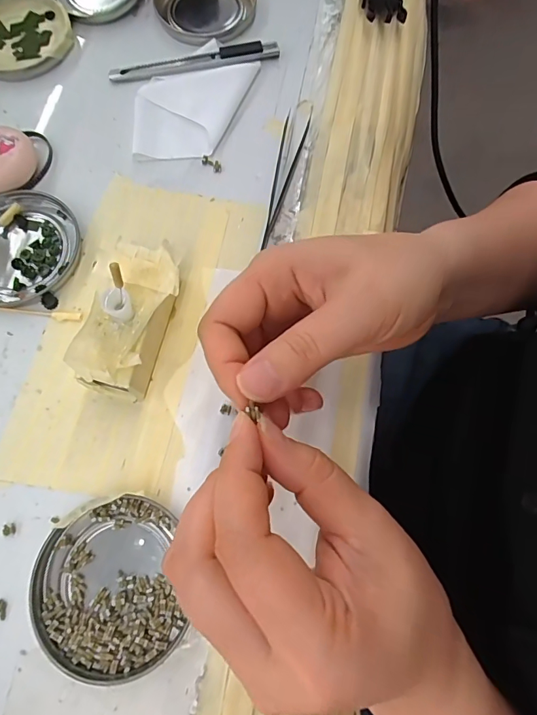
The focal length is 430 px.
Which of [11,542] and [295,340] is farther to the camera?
[11,542]

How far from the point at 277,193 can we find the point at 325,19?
165 mm

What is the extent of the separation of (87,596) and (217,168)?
0.862 feet

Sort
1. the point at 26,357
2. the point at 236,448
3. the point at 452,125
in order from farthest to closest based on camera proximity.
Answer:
the point at 452,125 > the point at 26,357 > the point at 236,448

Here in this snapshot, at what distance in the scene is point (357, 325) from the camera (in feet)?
0.535

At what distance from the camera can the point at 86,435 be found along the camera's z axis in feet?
0.794

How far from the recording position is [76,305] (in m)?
0.260

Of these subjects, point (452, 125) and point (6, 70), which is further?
point (452, 125)

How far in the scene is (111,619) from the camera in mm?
215

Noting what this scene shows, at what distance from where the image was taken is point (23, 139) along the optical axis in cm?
27.0

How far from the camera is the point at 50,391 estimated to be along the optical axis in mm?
247

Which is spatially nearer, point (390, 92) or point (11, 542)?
point (11, 542)

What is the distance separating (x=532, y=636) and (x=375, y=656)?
97 mm

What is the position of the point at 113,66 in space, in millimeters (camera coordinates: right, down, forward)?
(-118, -222, 309)

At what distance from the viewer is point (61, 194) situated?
28.0 centimetres

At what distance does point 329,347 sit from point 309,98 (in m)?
0.235

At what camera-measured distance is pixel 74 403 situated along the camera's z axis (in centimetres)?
24.5

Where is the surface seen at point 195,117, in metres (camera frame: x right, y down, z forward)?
(-0.052, -0.170, 0.293)

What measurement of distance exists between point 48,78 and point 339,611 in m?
0.382

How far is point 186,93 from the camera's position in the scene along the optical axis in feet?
0.977

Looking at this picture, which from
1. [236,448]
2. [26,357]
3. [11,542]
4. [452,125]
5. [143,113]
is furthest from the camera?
[452,125]

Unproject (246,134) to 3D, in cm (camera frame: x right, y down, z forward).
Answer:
(-1.5, -15.7, 29.3)

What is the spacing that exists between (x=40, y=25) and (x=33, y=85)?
59 mm
